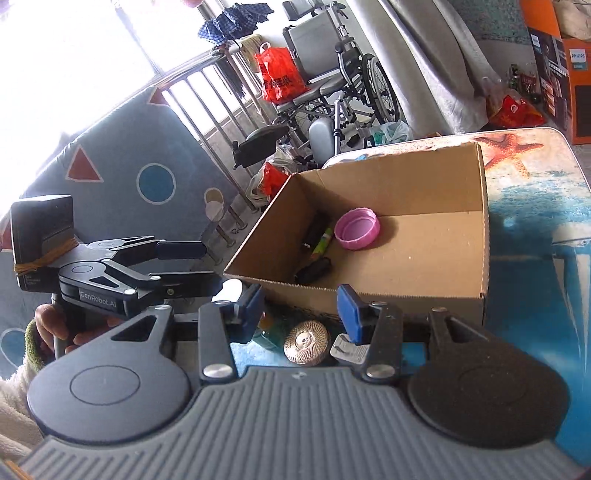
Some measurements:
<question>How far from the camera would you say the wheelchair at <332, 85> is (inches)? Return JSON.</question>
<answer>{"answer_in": 50.4}</answer>
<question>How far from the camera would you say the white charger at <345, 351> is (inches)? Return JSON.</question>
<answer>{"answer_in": 10.7}</answer>
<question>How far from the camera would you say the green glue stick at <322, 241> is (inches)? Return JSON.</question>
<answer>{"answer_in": 18.6}</answer>
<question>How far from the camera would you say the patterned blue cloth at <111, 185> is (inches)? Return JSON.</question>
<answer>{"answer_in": 43.3}</answer>
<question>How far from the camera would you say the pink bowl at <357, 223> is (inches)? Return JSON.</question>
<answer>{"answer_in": 18.7}</answer>
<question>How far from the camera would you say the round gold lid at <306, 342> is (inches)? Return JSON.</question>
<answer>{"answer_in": 12.3}</answer>
